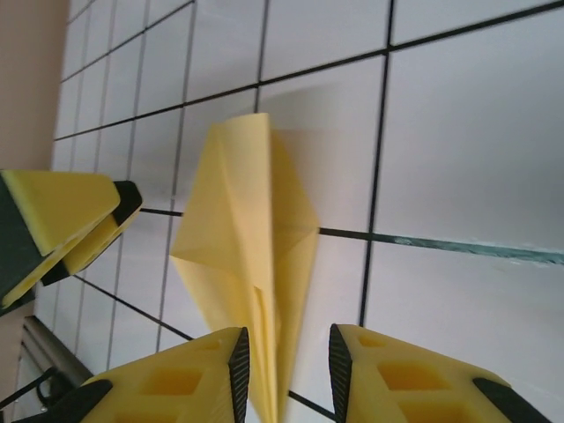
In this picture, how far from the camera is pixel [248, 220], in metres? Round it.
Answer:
0.20 m
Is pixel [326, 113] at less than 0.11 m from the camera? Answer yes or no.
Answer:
no
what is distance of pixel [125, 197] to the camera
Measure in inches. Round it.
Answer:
8 in
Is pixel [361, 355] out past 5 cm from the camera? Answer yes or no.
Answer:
yes
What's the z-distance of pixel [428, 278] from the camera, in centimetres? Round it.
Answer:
16 cm
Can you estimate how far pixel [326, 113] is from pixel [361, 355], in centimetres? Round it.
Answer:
16 cm
